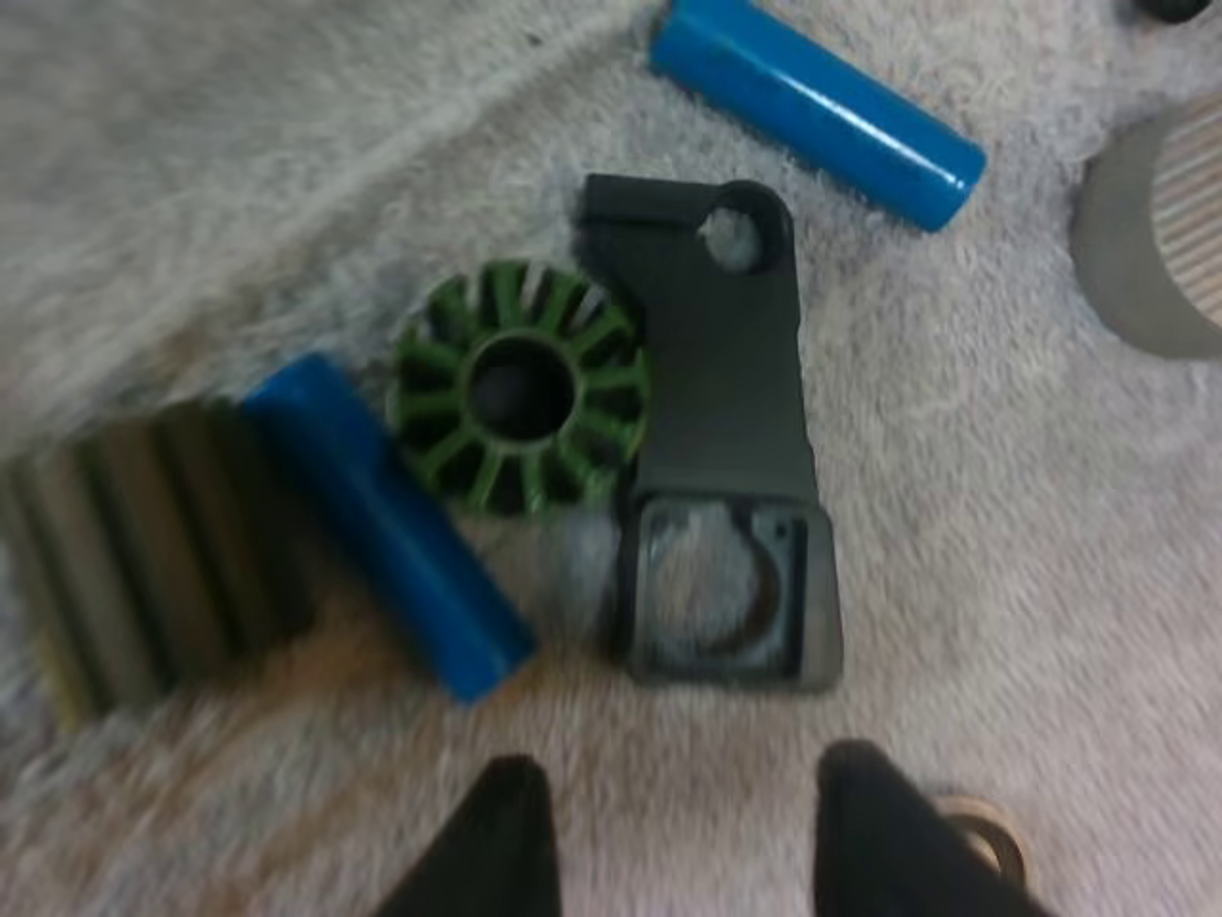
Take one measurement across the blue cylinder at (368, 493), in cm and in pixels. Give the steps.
True size ≈ 6.1 cm
Opposite edges: (281, 372), (502, 679)
Size in the image = √((502 - 281)² + (679 - 372)²) = 378 px
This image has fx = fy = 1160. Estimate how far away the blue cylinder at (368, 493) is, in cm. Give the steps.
Depth = focal length × true size / size in the image = 1160 × 6.1 / 378 = 18.7 cm
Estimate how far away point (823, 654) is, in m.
0.201
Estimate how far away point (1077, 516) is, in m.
0.223
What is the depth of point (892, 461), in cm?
21.8
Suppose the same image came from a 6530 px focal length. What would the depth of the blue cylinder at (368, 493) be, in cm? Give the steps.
Depth = focal length × true size / size in the image = 6530 × 6.1 / 378 = 105.4 cm
